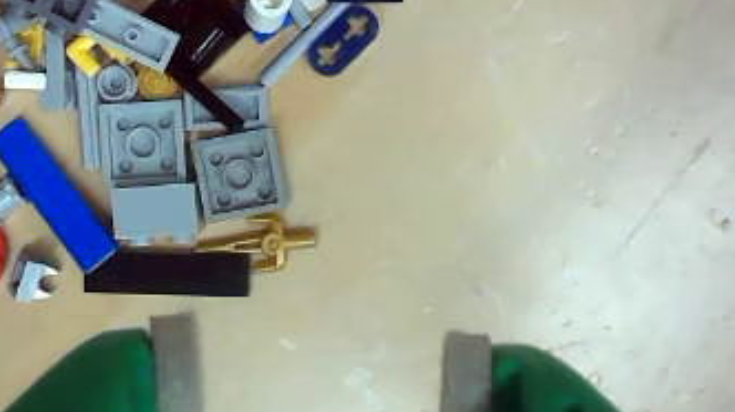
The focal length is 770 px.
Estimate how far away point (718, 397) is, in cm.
15.2
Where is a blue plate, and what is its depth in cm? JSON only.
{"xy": [56, 193], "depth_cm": 14.1}
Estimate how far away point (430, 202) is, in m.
0.149
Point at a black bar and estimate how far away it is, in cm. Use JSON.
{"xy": [164, 271], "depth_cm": 14.2}
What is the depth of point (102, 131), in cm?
13.9
